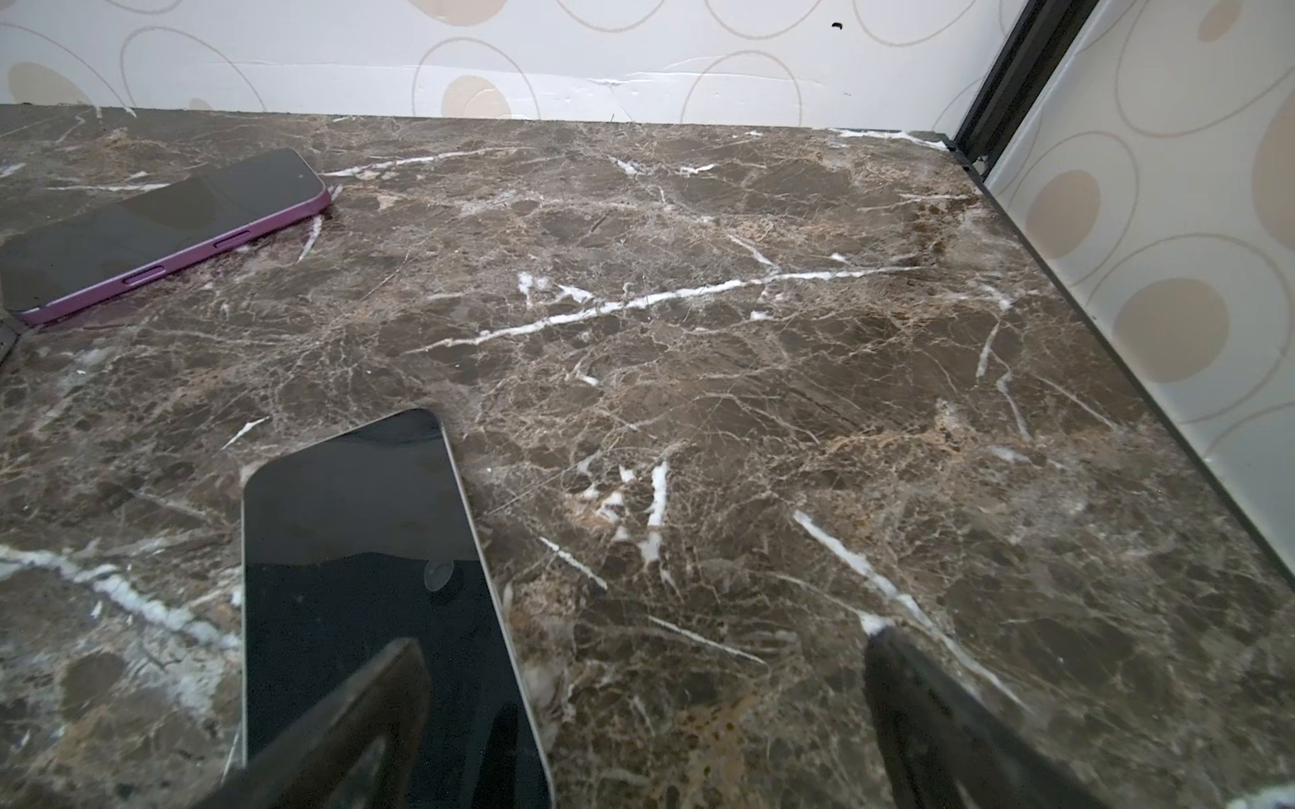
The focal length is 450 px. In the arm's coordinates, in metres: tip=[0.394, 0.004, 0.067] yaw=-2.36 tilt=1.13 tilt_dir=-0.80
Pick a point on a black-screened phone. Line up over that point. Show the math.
Black-screened phone: at (365, 547)
Where the gripper would land: (638, 697)
Offset right in the picture: about -0.098 m
Offset up in the picture: about 0.044 m
Picture right, in the arm's axes = (cos(yaw), sin(yaw)) = (cos(-2.36), sin(-2.36)) = (-0.710, -0.704)
Picture up, in the arm's axes = (-sin(yaw), cos(yaw)) = (0.704, -0.710)
Move = offset right * picture right + offset up * picture up = -0.098 * (-0.710, -0.704) + 0.044 * (0.704, -0.710) = (0.101, 0.038) m
Target = tip + move = (0.394, 0.004) + (0.101, 0.038) = (0.495, 0.042) m
Length of the move = sqrt(0.101^2 + 0.038^2) = 0.108 m
Already lined up (within 0.02 m)? 0.108 >= 0.02, so no
